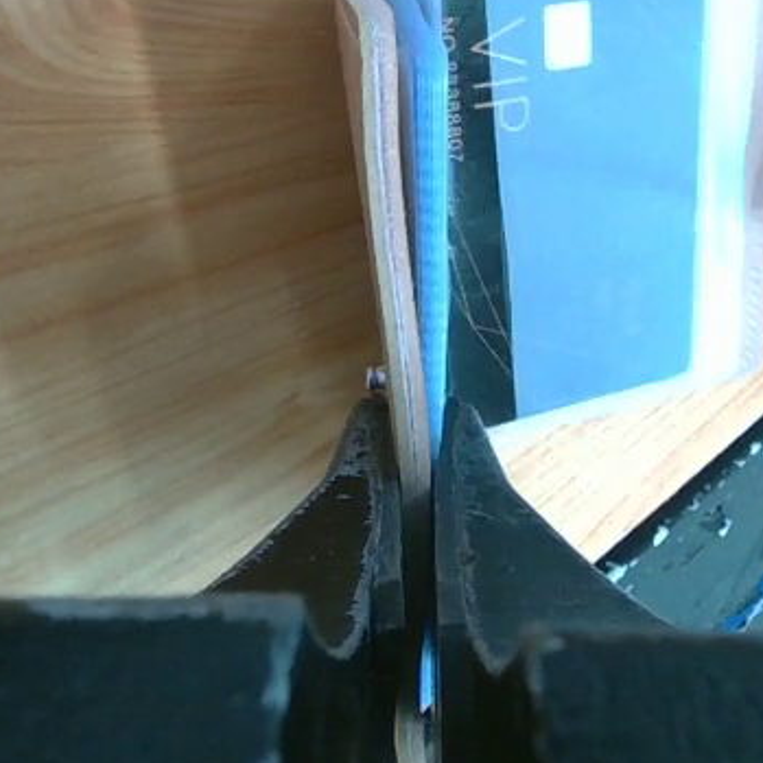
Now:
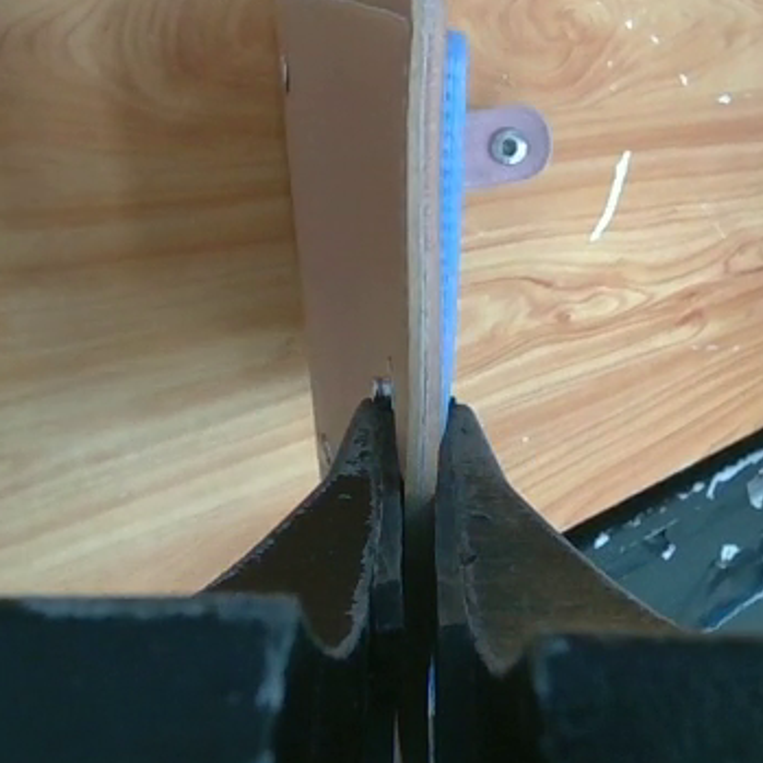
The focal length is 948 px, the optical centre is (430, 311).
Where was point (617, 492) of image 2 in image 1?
[679, 477]
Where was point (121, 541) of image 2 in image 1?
hidden
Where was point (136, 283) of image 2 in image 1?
[58, 363]
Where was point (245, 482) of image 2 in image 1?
hidden
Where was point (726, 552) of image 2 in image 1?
out of view
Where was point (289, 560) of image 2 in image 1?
on the gripper
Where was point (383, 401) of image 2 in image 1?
on the gripper
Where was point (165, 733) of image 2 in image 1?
on the gripper
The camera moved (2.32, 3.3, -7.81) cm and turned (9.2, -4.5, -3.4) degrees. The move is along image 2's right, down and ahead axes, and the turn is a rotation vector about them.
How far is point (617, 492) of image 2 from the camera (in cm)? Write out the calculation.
Same point in image 1: (679, 477)
Lens distortion: small
Corrected for the turn = (679, 477) rotated by (-9.2, 4.5, 3.4) degrees = (758, 664)
Parallax in y = 664 - 492 = 172 px
Pixels from centre = 664 - 311 = 353 px
Depth = (focal length × move down - pixels from centre × move ahead) / parallax = (948 × 3.3 - 353 × (-7.81)) / 172 = (3128.4 - (-2756.93)) / 172 = 5885.33 / 172 = 34.2 cm
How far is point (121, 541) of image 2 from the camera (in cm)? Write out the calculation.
Same point in image 1: hidden, so can't triangulate
Depth ≈ 22.1 cm
